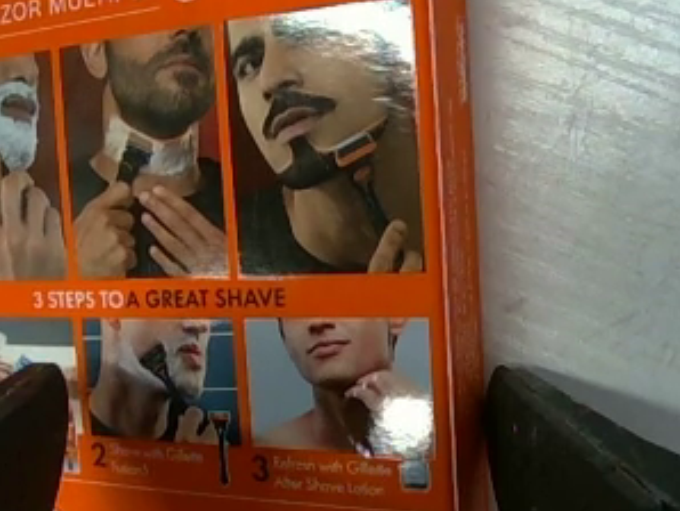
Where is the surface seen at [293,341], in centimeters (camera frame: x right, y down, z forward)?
(-0.7, 1.3, 13.6)

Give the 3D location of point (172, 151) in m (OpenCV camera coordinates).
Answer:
(-0.027, -0.016, 0.141)

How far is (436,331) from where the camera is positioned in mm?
128

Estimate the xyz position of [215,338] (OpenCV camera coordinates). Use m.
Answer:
(-0.020, 0.013, 0.141)

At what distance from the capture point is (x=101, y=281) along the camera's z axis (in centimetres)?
14.9

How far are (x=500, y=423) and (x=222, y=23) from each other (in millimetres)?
75

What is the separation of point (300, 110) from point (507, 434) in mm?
57

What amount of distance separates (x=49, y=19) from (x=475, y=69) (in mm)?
72

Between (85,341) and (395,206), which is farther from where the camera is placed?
(85,341)

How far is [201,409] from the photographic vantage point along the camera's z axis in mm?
143

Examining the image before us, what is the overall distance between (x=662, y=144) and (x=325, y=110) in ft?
0.171

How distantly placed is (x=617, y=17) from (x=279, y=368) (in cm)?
7.5

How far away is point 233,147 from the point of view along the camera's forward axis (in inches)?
5.40

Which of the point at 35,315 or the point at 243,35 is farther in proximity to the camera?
the point at 35,315

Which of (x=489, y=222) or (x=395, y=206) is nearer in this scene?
(x=395, y=206)

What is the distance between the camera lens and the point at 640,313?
0.471 ft

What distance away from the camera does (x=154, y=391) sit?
0.147 meters

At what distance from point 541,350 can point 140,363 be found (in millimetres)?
66

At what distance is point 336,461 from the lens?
135mm

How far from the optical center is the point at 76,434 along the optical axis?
0.507ft

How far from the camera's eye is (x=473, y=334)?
14.3 cm
